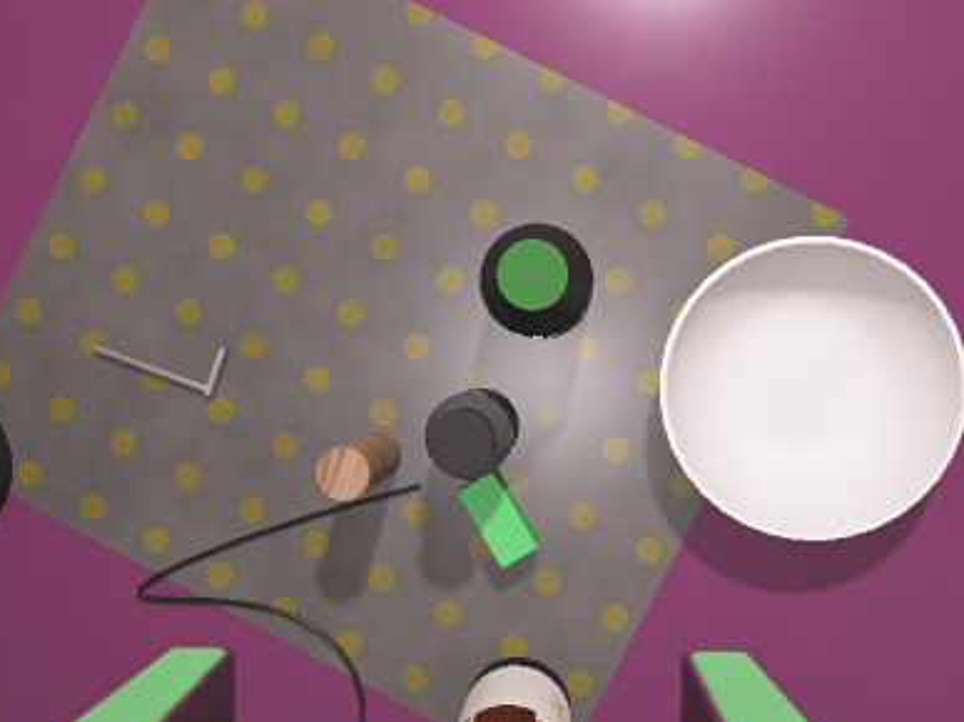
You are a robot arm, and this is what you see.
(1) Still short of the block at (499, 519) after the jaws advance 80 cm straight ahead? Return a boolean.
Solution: false
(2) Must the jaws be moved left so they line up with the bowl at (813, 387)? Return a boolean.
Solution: false
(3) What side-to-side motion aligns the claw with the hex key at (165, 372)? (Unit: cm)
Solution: left by 18.9
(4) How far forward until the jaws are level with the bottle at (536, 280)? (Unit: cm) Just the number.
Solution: 25.2
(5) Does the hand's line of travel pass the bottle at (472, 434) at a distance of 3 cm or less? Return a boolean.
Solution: true
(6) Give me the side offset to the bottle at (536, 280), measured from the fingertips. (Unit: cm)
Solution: right by 1.5
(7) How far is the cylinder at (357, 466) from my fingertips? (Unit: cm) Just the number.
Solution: 29.8
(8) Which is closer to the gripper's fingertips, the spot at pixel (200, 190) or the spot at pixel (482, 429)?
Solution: spot at pixel (482, 429)
